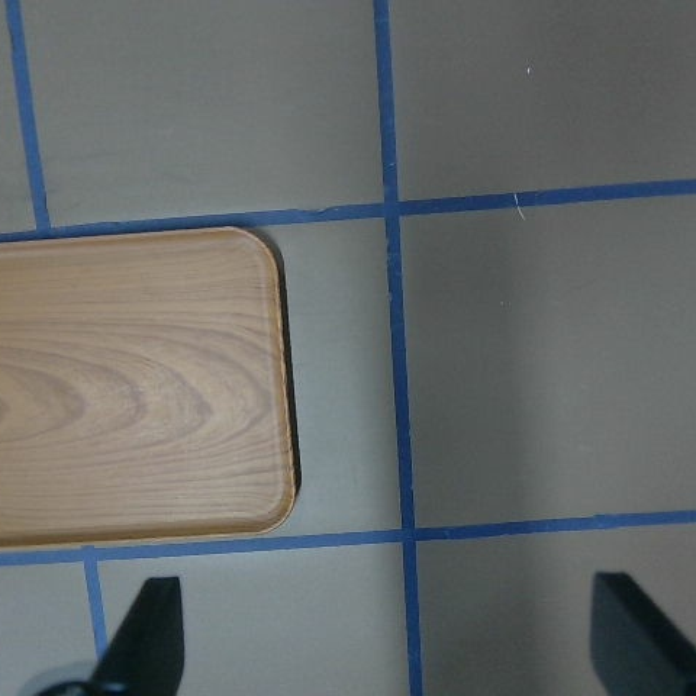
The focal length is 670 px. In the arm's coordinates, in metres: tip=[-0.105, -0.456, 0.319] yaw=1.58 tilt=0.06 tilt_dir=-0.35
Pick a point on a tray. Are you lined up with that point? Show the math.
Tray: pixel (80, 390)
Going straight down, the gripper lands at: (356, 358)
Error right in the picture ≈ -0.200 m
Error up in the picture ≈ -0.023 m
Picture right, in the arm's axes = (cos(yaw), sin(yaw)) = (cos(1.58), sin(1.58)) = (-0.009, 1.000)
Picture up, in the arm's axes = (-sin(yaw), cos(yaw)) = (-1.000, -0.009)
Move = error right × picture right + error up × picture up = -0.200 × (-0.009, 1.000) + (-0.023) × (-1.000, -0.009) = (0.025, -0.200) m
New position = tip + move = (-0.105, -0.456) + (0.025, -0.200) = (-0.080, -0.656) m
Length of the move = √(0.025² + (-0.200)²) = 0.202 m
Lined up (within 0.02 m)? 0.202 ≥ 0.02, so no
